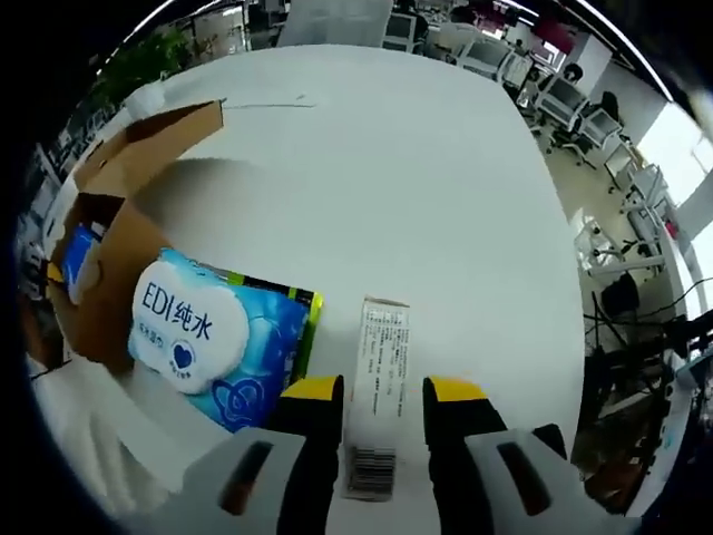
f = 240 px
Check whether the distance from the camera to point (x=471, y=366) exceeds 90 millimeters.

Yes.

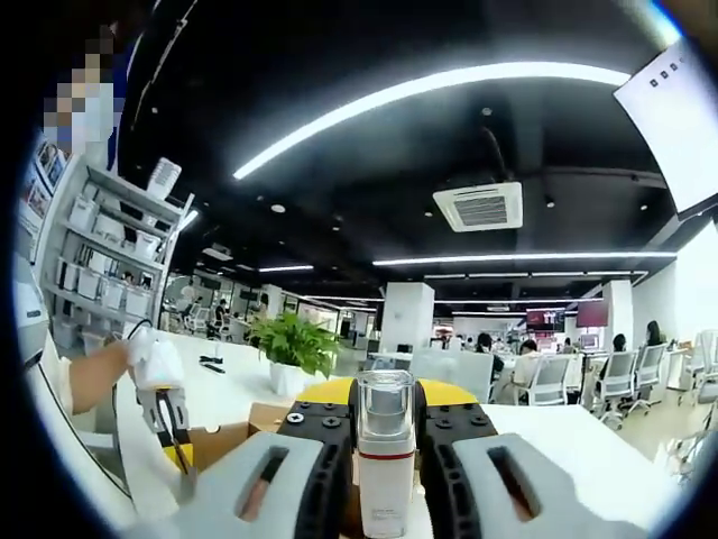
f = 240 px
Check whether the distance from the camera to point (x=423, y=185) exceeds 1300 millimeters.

Yes.

